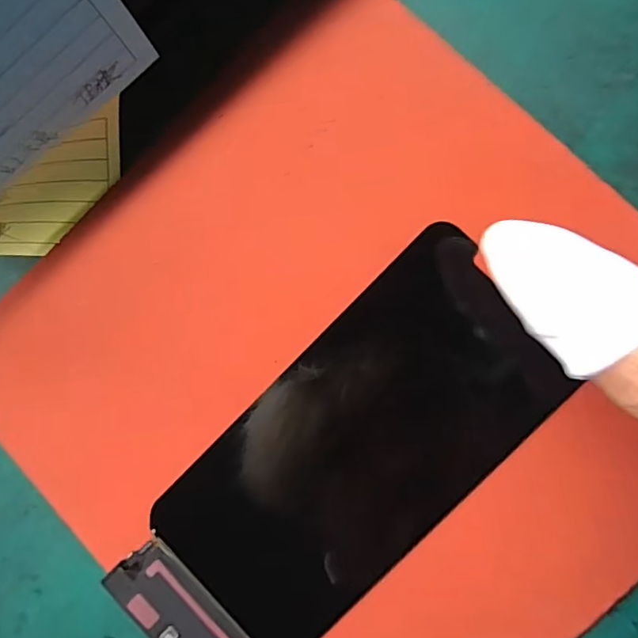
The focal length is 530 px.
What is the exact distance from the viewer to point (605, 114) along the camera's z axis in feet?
0.589

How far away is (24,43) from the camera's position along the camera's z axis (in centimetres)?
11.4

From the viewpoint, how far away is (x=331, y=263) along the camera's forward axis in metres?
0.180

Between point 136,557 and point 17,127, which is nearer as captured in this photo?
point 17,127

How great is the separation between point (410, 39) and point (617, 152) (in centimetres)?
7.6

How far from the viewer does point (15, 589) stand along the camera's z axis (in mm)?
196

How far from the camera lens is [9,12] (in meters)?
0.105

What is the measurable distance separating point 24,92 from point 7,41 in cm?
1.5

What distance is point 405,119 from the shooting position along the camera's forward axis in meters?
0.173

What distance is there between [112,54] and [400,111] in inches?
3.65

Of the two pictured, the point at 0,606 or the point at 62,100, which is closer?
the point at 62,100

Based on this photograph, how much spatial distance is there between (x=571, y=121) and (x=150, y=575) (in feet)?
0.671

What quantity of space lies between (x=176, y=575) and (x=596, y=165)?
192 mm

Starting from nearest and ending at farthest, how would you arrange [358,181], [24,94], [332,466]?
[24,94], [358,181], [332,466]

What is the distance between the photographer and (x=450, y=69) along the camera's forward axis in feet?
0.562

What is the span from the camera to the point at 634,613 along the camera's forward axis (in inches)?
7.71

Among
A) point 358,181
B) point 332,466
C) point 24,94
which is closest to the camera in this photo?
point 24,94

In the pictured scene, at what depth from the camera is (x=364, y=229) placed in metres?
0.178

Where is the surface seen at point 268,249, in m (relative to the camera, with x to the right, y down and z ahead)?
(-0.018, -0.026, 0.181)

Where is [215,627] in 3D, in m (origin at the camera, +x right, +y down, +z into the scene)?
(-0.036, 0.099, 0.189)

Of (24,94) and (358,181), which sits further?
(358,181)

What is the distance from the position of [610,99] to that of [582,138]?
0.054 feet

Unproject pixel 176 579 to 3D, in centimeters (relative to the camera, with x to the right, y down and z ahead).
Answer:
(-5.0, 8.5, 18.8)
